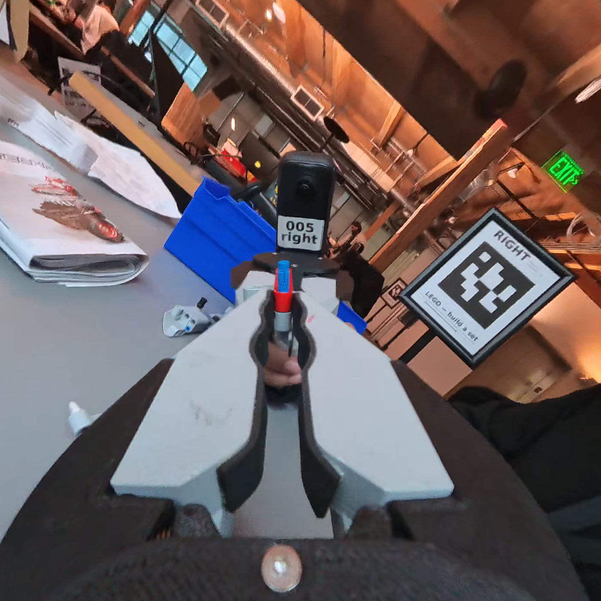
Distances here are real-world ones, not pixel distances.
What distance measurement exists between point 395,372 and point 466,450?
0.083 feet

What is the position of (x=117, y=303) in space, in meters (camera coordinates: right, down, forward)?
(-0.140, 0.004, 0.259)

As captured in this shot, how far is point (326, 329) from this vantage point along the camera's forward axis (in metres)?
0.107

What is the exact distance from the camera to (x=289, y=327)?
0.136m

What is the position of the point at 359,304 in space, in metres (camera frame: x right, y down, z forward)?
(0.571, 0.066, 3.436)

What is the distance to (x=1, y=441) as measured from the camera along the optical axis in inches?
4.83

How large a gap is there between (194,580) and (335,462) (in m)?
0.031

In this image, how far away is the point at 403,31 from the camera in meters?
3.813

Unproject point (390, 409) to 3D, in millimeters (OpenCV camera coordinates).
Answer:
(21, 26, 80)

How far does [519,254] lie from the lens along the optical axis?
2.758 ft

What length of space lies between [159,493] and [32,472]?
102 millimetres

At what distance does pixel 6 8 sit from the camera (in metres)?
0.328

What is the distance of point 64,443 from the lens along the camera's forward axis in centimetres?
14.1

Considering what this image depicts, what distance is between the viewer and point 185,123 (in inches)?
39.64

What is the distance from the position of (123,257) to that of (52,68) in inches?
150.91

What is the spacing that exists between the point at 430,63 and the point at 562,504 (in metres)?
4.547

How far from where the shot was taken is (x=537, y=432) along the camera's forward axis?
381 mm
